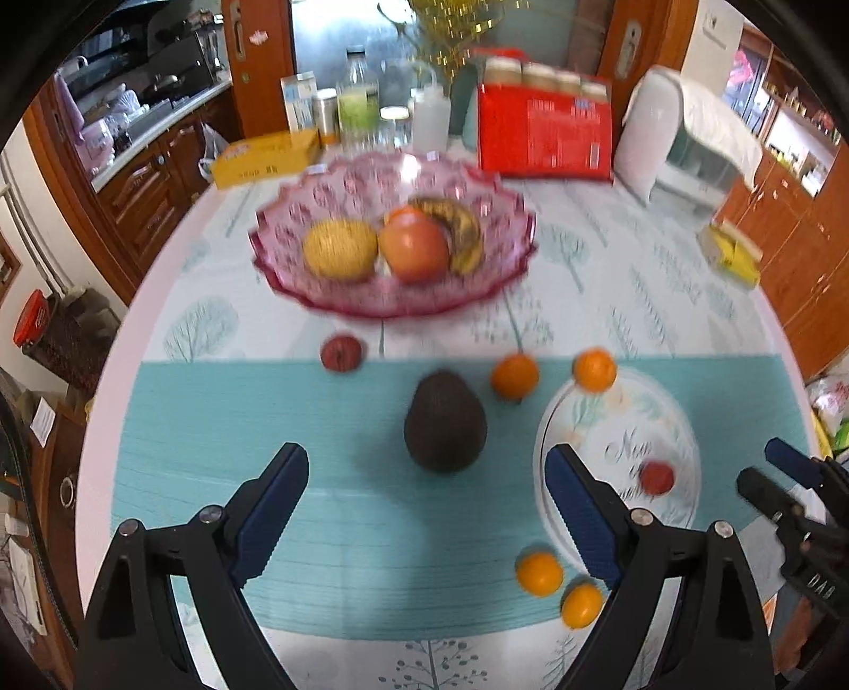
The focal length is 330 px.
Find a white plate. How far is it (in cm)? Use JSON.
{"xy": [674, 425], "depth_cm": 26.2}
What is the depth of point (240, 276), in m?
0.327
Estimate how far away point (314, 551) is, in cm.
20.0
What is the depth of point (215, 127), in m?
1.174
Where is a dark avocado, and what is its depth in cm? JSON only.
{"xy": [444, 422], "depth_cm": 20.4}
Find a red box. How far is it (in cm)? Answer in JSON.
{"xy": [544, 133], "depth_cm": 39.1}
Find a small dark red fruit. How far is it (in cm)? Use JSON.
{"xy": [343, 353], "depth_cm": 25.5}
